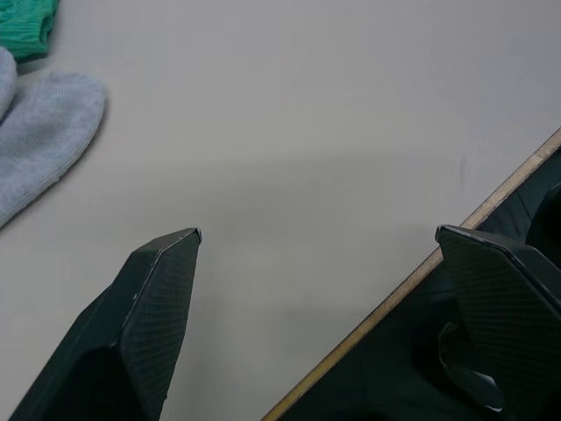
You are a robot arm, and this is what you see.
(1) Less than 2 inches from the camera: is that where the spot at (270, 263) is? Return a boolean.
Solution: false
(2) which one is more distant the spot at (456, 262) or the spot at (348, 247)
Solution: the spot at (348, 247)
(3) Taking the spot at (299, 366) as the reference, how far behind it is the spot at (9, 156) in depth in inches?
Solution: 2.4 inches
(4) Say the depth of the spot at (27, 190). I need it in inches.
Solution: 6.2 inches
(5) How far away does the spot at (530, 293) sit from the point where this was shot in inches?
Solution: 2.4 inches
(6) How far does the spot at (270, 263) sit from the spot at (27, 190) in inches?
Solution: 4.8 inches
